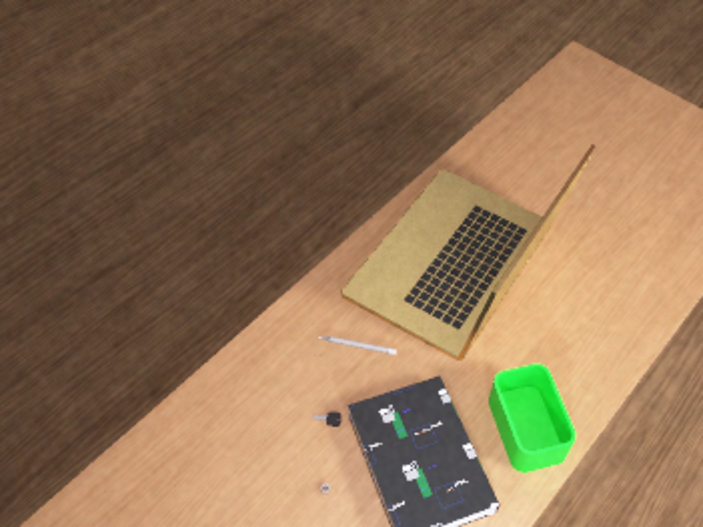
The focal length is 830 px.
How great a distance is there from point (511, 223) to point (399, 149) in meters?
1.293

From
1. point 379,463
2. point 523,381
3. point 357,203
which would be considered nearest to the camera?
point 379,463

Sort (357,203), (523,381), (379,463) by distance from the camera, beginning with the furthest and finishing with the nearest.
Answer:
(357,203), (523,381), (379,463)

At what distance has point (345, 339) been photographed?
54.55 inches

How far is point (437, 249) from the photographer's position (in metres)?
1.497

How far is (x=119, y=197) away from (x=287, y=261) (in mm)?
583

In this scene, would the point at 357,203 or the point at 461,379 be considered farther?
the point at 357,203

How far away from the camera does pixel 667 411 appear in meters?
2.190

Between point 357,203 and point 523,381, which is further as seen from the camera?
point 357,203

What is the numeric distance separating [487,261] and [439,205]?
0.155m

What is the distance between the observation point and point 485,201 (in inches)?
61.71

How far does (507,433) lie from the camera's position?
1.245 meters

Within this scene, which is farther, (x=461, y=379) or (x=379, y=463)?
(x=461, y=379)

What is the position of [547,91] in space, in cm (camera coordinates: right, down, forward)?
(42.5, -37.4, 177.4)

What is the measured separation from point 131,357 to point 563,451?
141.7 centimetres

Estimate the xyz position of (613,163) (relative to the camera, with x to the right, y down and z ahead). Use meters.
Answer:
(0.532, -0.204, 1.647)

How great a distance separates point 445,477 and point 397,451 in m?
0.082

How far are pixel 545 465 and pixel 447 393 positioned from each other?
0.188 meters

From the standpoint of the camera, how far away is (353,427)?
1.297 meters

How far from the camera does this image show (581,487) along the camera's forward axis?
81.18 inches

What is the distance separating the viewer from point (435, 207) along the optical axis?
5.111 feet

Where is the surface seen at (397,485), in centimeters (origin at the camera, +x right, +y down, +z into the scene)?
(6.7, 32.7, 120.5)

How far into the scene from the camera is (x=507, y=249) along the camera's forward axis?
58.91 inches
